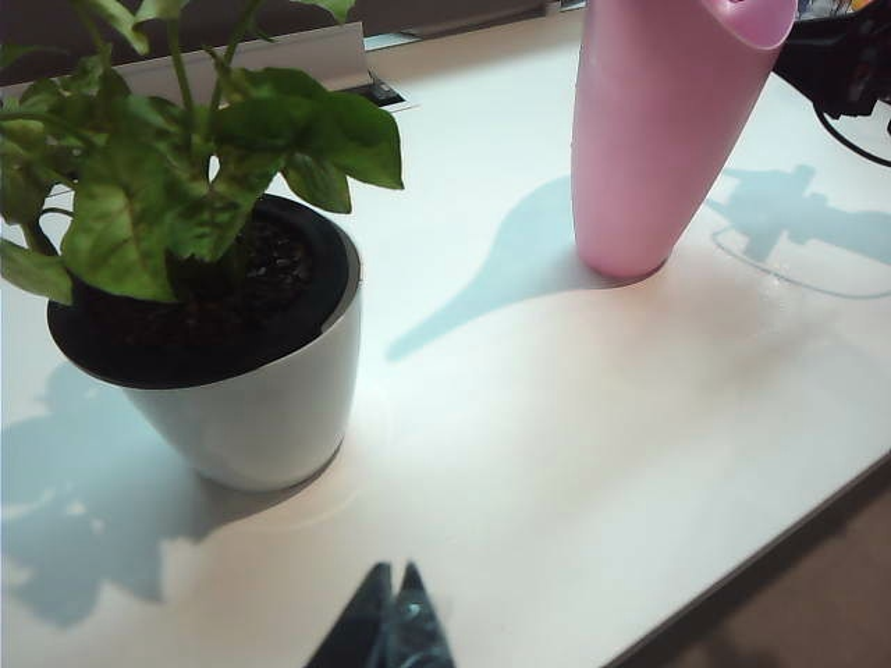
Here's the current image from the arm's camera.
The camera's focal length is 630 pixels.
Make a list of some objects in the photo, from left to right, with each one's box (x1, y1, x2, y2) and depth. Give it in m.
1. potted green plant: [0, 0, 402, 490], 0.258 m
2. pink watering can: [572, 0, 796, 277], 0.358 m

